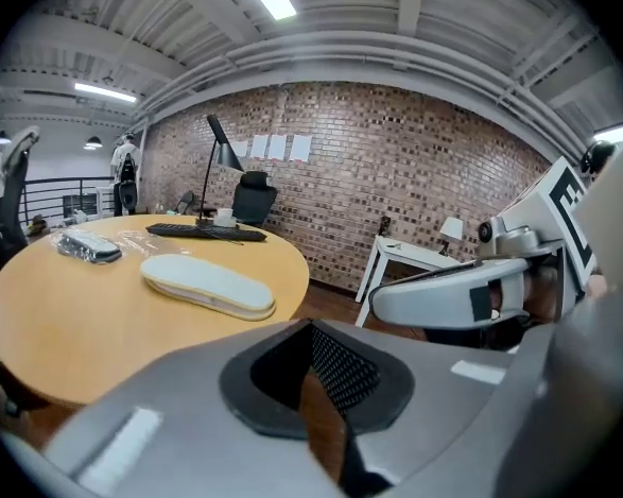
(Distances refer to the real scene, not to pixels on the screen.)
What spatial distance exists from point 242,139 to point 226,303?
7.394 feet

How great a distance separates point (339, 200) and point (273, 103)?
1488 mm

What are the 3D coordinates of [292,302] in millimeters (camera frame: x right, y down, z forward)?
(-36, 102, 299)

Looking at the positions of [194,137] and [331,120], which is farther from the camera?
[194,137]

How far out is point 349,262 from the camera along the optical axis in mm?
1699

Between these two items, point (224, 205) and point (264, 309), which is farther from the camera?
point (224, 205)

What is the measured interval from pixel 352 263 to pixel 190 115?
11.869 ft

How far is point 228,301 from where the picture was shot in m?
0.228

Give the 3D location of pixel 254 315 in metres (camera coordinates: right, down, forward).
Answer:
(-0.089, 0.106, 0.234)

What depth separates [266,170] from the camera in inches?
67.95

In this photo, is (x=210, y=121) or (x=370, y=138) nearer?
(x=210, y=121)

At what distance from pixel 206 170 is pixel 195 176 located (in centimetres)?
27.8

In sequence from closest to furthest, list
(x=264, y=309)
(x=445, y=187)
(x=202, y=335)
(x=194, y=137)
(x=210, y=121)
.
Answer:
(x=202, y=335), (x=264, y=309), (x=210, y=121), (x=445, y=187), (x=194, y=137)

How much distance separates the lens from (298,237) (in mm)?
1796

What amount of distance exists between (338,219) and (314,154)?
29.10 inches

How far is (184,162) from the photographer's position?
2101 millimetres

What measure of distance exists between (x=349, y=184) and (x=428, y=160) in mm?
837

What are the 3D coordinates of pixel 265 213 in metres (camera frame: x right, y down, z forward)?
(-0.417, -0.320, 1.409)

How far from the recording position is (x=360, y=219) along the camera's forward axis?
1567 mm

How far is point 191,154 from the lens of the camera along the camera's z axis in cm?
201.8

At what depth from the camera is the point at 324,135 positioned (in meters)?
1.464

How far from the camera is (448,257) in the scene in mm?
1274

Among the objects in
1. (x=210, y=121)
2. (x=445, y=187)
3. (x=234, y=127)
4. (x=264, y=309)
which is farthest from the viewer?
(x=234, y=127)
